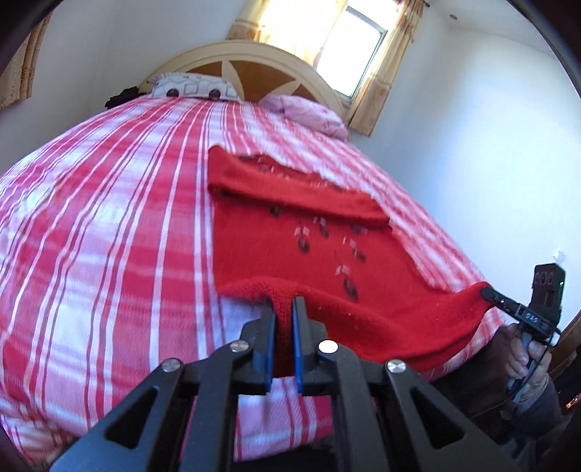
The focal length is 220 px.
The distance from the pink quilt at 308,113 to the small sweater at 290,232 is 1.321 metres.
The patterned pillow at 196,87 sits 1.011 metres from the camera.
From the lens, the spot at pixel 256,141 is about 0.651 metres away.
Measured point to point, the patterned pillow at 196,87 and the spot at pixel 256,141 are 0.847 metres apart.
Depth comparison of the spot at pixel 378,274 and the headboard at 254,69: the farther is the headboard at 254,69.
